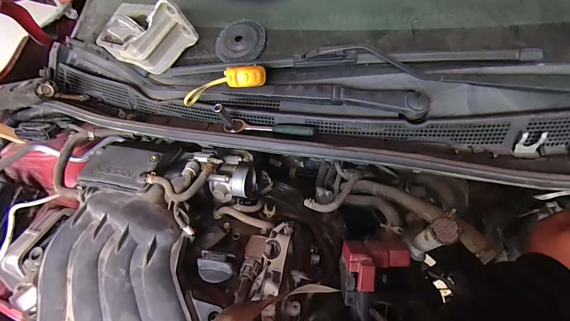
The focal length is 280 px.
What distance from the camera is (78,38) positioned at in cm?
71.7

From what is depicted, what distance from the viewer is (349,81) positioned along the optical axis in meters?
0.470

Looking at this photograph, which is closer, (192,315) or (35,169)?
(192,315)

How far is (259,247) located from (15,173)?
0.599m

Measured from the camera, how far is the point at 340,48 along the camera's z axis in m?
0.448

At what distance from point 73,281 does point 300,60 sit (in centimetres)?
49.9

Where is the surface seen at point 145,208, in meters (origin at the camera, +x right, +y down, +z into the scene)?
(-0.225, 0.077, 0.450)

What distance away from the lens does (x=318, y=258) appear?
1.800ft

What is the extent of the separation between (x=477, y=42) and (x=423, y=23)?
9.1 cm

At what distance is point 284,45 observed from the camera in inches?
20.32

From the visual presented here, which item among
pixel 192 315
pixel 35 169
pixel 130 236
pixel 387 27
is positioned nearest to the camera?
pixel 192 315

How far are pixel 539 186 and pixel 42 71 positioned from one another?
977 mm

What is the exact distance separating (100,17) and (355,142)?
0.706 meters

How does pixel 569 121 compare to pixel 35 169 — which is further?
pixel 35 169

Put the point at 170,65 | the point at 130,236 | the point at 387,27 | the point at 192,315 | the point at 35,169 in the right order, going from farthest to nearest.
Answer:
the point at 35,169
the point at 170,65
the point at 387,27
the point at 130,236
the point at 192,315

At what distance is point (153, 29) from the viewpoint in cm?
50.7

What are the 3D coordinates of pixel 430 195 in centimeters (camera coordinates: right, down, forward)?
(31.7, 7.6, 60.5)

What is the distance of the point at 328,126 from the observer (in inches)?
17.44

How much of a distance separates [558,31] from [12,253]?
1.045m

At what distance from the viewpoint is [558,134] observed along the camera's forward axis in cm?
40.0

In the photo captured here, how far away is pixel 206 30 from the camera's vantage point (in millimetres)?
564

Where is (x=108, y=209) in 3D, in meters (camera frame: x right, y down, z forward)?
(-0.293, 0.082, 0.462)

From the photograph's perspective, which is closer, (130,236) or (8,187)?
(130,236)
